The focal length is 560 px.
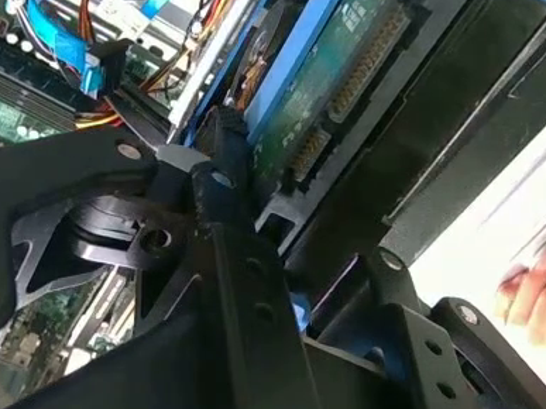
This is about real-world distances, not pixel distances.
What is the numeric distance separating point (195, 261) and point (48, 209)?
0.086 feet

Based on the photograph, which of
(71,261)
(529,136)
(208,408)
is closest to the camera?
(208,408)

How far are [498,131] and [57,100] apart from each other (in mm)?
237

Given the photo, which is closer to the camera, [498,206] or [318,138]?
[318,138]

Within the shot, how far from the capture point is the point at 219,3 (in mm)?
253

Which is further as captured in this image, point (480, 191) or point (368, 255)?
point (480, 191)

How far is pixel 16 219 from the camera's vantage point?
7.8 centimetres

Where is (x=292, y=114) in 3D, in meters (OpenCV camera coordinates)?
(0.005, -0.021, 0.132)

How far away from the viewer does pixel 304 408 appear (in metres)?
0.069

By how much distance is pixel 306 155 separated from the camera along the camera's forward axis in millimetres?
123

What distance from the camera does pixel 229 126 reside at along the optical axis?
15.3cm

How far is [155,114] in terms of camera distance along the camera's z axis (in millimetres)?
275

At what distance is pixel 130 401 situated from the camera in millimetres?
65

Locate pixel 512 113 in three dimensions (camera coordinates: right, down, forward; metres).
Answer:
(0.076, -0.029, 0.182)

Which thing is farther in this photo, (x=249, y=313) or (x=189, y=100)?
(x=189, y=100)

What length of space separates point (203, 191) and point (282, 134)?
0.091ft

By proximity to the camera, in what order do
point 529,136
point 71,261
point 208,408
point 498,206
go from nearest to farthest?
1. point 208,408
2. point 71,261
3. point 529,136
4. point 498,206

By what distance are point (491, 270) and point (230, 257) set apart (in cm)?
39.2

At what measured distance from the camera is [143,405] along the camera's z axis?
0.216ft

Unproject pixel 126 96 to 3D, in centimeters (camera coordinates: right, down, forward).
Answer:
(-7.2, -5.3, 26.9)

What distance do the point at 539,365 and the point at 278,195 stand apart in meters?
0.355

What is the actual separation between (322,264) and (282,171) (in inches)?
0.91

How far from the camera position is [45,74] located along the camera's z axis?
1.025ft
